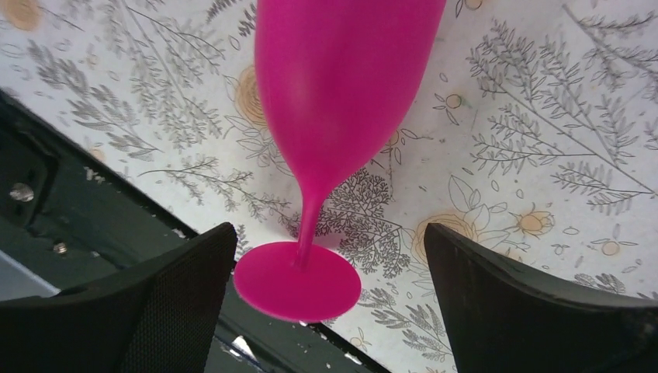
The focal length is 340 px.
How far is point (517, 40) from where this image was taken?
17.8cm

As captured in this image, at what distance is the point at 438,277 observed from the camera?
13.4 cm

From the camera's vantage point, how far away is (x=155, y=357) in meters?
0.084

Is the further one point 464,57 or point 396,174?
point 396,174

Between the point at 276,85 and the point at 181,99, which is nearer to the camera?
the point at 276,85

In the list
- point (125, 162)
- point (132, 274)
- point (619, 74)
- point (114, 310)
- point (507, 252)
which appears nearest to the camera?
point (114, 310)

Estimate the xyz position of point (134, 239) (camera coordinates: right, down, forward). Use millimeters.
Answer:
(-153, 38, 257)

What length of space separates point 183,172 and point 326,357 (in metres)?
0.177

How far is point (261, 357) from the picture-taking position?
0.892ft

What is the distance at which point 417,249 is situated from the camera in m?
0.223

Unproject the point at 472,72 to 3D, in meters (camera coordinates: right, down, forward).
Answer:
(0.078, -0.066, 0.186)

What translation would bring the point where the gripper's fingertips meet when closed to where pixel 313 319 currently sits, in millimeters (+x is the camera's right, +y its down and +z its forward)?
(-8, 45, 16)

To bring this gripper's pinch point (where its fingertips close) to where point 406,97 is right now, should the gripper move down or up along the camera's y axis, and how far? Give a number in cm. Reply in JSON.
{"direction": "up", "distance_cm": 5.9}

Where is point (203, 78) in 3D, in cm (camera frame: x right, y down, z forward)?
(-8.2, -7.1, 21.2)

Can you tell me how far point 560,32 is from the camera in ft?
0.570

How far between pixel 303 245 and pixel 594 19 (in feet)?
0.628

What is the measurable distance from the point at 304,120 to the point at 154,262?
0.254 feet

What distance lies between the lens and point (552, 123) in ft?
0.614

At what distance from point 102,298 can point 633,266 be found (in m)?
0.269

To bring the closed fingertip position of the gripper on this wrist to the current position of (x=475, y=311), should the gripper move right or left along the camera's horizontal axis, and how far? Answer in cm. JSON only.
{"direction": "right", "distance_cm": 4.4}

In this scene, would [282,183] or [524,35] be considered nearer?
[524,35]

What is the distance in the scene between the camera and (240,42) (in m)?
0.202

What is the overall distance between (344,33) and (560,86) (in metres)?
0.133

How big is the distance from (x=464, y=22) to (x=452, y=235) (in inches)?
4.85

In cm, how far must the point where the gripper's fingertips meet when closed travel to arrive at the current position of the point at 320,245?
8.4

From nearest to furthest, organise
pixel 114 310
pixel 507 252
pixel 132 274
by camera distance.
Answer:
pixel 114 310, pixel 132 274, pixel 507 252

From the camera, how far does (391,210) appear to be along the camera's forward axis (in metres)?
0.218
